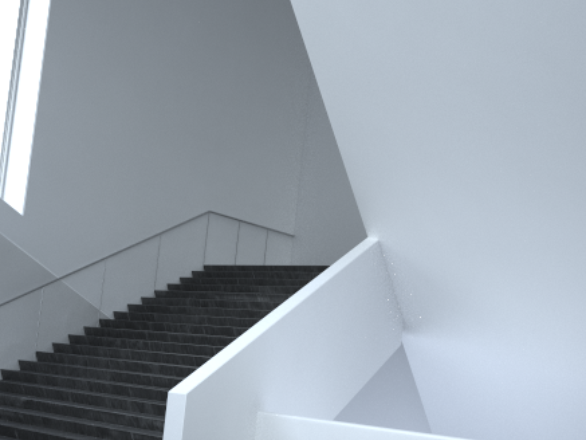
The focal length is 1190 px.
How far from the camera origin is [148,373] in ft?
58.3

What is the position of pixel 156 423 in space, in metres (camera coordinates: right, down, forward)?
(-1.72, 2.56, 15.00)

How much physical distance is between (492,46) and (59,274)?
10.3 meters

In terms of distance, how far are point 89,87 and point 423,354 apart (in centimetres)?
745

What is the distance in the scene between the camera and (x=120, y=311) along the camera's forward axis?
70.8ft

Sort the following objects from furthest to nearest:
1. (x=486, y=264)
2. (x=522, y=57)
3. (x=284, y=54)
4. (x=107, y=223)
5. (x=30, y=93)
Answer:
(x=284, y=54) > (x=107, y=223) > (x=30, y=93) > (x=486, y=264) > (x=522, y=57)

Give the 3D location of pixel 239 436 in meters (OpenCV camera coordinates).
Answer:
(-0.62, 2.50, 13.70)

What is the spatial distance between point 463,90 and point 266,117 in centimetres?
1257

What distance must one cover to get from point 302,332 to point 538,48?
505cm

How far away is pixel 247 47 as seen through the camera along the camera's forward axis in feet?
83.1

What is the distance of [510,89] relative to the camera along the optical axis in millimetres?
13071

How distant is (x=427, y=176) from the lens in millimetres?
15632

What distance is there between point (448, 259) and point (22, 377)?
23.3 ft

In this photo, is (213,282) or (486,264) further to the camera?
(213,282)

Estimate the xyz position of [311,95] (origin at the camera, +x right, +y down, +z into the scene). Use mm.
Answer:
(439, -2847, 27427)

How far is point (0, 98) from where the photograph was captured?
65.9 ft

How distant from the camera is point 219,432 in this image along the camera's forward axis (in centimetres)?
1321

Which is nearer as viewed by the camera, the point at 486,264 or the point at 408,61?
the point at 408,61

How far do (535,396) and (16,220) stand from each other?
8.79m

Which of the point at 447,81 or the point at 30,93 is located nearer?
the point at 447,81

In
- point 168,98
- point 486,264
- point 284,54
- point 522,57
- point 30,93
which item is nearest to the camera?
point 522,57

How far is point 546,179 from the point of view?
13749mm

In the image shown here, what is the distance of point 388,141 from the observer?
15727mm
